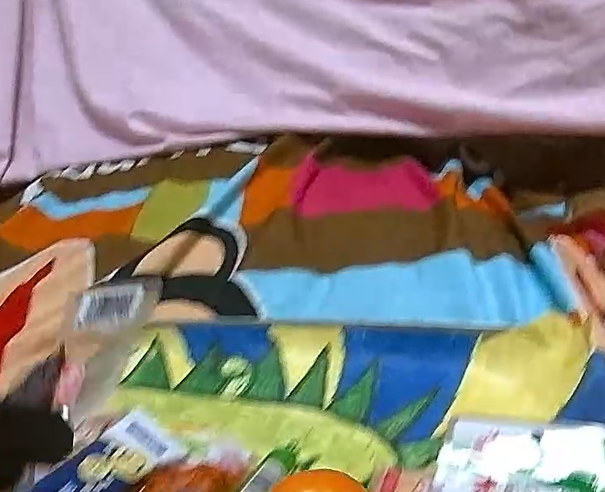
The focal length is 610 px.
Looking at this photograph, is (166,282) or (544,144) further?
(544,144)

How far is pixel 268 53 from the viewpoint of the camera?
680mm

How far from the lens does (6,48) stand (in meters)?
0.846

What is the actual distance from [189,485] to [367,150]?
42.9 cm

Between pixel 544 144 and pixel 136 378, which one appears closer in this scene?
pixel 136 378

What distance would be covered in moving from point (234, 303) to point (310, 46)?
322 mm

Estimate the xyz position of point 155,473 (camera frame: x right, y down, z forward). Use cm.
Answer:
(-8.5, 12.6, 32.4)

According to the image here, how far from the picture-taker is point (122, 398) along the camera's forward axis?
432 mm

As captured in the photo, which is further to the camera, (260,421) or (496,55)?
(496,55)

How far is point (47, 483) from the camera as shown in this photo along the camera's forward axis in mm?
293

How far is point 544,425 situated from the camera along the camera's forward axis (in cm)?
30.4

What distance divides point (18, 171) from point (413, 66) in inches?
21.46

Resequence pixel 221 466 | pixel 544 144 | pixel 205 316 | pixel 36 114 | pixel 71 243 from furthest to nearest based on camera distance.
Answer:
pixel 36 114, pixel 544 144, pixel 71 243, pixel 205 316, pixel 221 466

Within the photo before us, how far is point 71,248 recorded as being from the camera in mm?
562

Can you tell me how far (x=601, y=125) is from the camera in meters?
0.554

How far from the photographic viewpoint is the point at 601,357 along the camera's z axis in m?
0.354

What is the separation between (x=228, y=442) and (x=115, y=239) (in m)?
0.264

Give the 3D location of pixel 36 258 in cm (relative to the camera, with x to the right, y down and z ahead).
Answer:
(-25.5, 0.4, 55.4)

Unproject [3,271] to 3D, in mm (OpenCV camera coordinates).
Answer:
(-283, 13, 535)

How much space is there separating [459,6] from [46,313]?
0.493 meters

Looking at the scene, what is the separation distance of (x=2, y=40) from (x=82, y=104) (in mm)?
237

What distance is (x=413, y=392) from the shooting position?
406mm

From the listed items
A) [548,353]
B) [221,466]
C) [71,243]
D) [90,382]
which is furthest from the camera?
[71,243]
